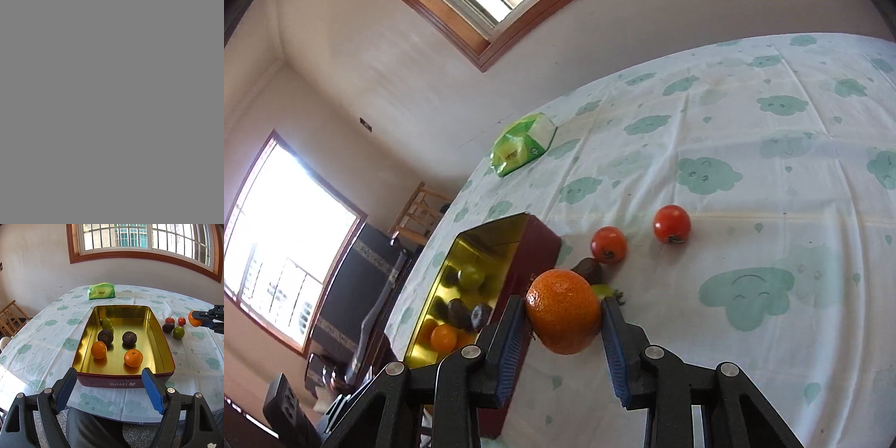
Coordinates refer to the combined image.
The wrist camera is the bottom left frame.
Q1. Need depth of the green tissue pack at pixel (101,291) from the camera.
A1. Around 487 mm.

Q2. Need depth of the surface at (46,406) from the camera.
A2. Around 50 mm.

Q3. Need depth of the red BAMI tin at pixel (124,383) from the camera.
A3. Around 162 mm.

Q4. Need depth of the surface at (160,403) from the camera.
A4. Around 60 mm.

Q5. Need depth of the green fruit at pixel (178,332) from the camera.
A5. Around 255 mm.

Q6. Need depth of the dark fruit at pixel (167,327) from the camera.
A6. Around 278 mm.

